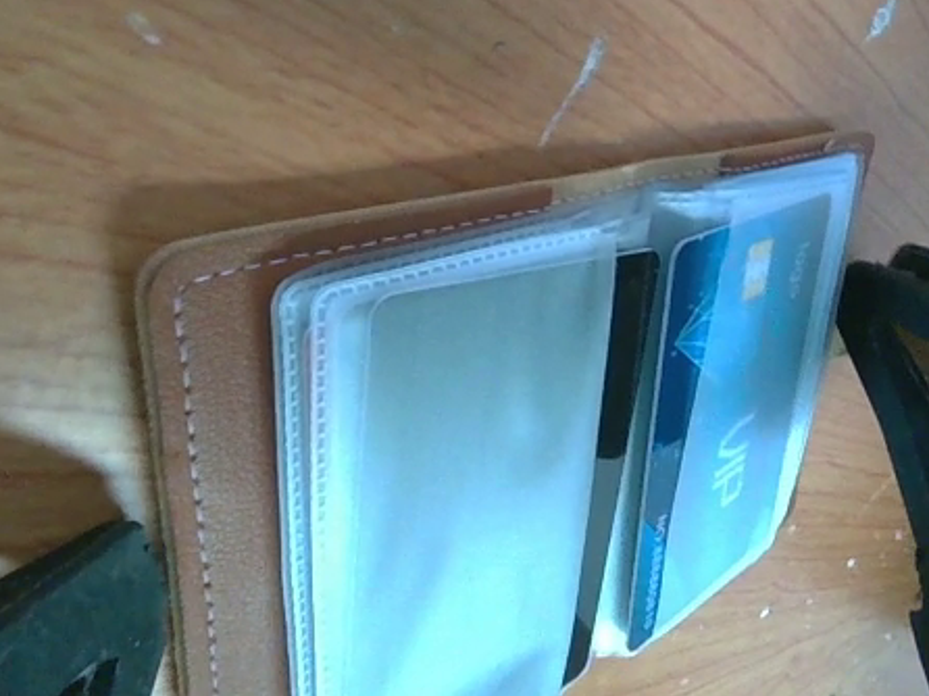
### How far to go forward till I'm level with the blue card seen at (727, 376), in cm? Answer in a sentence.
The forward distance from the fingertips along the gripper's axis to the blue card seen at (727, 376) is 6.6cm.

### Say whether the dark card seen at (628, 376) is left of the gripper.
No.

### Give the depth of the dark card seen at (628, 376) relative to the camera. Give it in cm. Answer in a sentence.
As far as I can tell, the dark card seen at (628, 376) is 14.2cm from the camera.

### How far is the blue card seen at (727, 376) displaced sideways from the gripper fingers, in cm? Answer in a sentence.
The lateral offset of the blue card seen at (727, 376) from the gripper fingertips is 3.8cm to the right.

